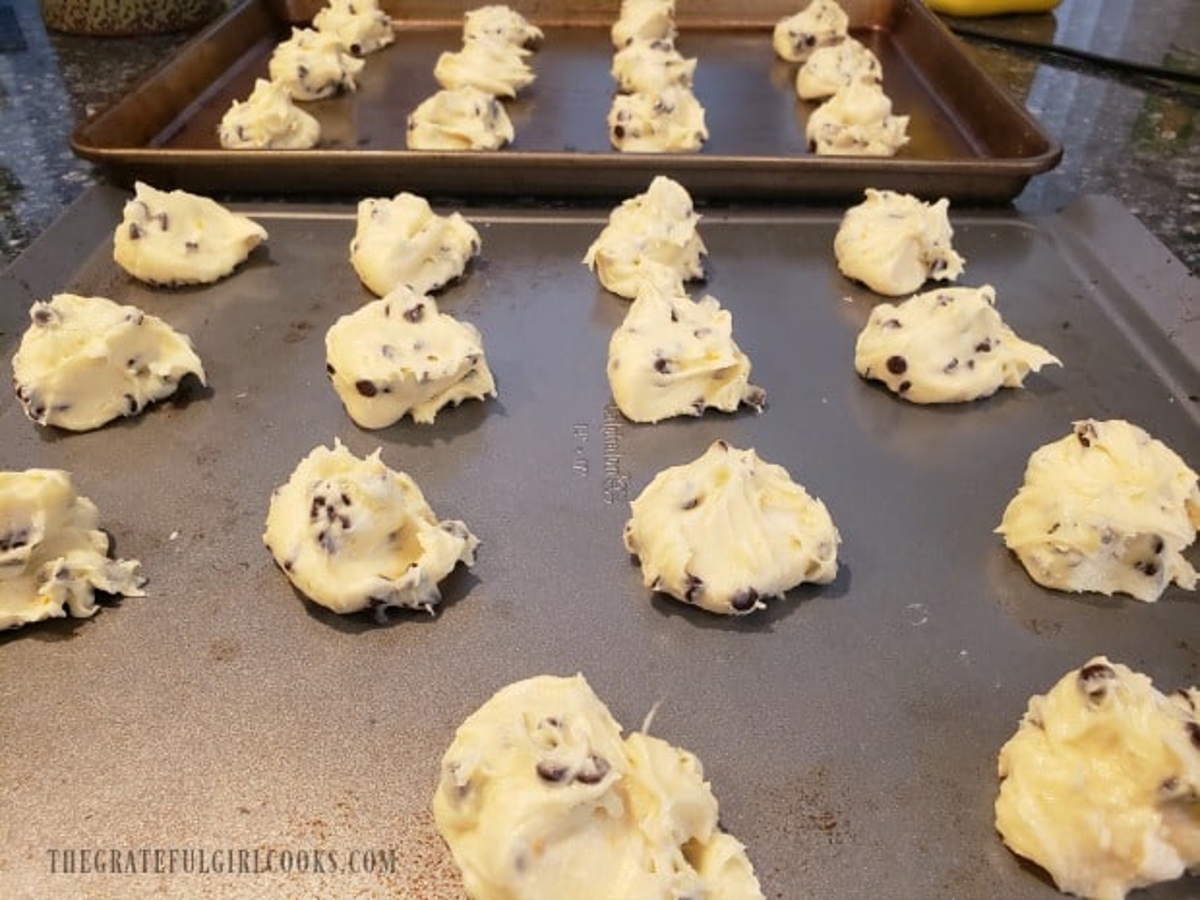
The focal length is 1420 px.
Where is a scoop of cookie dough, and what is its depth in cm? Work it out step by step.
Position in the image: (730, 533)
Endpoints: (626, 523), (839, 540)
Span in pixels = √((839 − 626)² + (540 − 523)²) = 214 px
Physical span ≈ 4.5 cm
Distance = focal length × physical span / span in pixels = 1420 × 4.5 / 214 = 29.9 cm
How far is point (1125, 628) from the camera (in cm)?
29.5
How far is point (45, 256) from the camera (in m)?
0.380
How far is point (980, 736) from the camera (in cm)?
27.5
